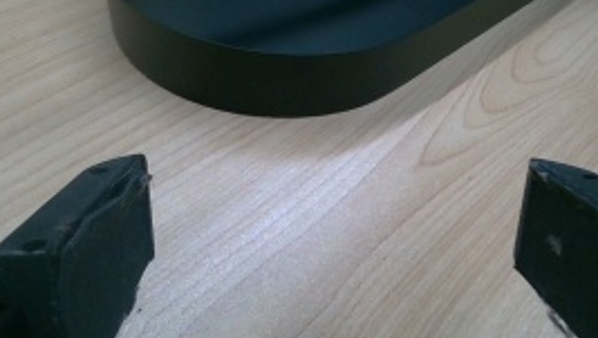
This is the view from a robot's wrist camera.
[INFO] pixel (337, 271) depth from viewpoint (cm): 14.7
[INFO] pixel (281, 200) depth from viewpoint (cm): 16.2
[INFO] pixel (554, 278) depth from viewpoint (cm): 8.7
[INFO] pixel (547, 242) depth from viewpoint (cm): 8.7
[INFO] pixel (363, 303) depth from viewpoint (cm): 14.1
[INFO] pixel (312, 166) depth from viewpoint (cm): 17.3
